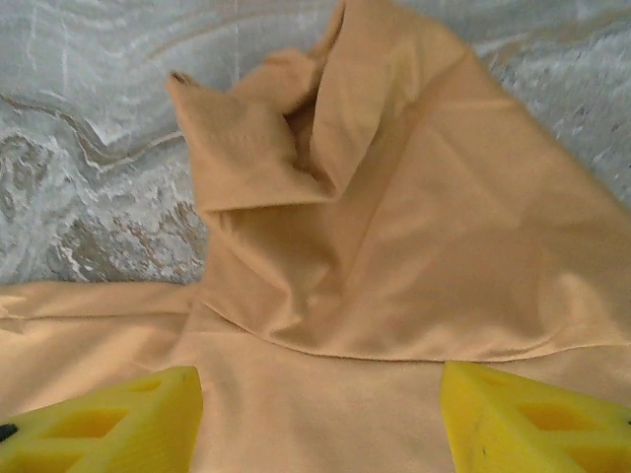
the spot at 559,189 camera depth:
0.134 metres
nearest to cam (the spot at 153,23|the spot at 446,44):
the spot at 446,44
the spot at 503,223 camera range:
0.140 metres
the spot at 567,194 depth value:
0.134 metres
